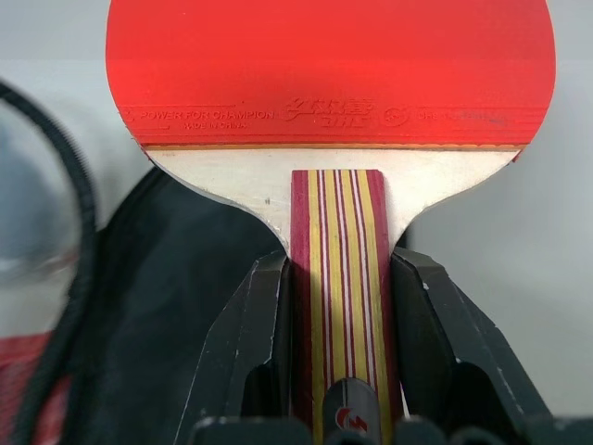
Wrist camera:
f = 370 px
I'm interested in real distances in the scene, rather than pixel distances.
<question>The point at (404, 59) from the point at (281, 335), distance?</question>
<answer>94 mm.</answer>
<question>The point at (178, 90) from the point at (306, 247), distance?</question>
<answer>65 mm.</answer>
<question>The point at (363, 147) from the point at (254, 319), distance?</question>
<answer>65 mm.</answer>
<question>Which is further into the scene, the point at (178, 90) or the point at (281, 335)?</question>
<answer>The point at (178, 90).</answer>
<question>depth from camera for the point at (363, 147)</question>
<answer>110 mm.</answer>
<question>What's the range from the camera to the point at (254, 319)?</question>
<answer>66 mm.</answer>
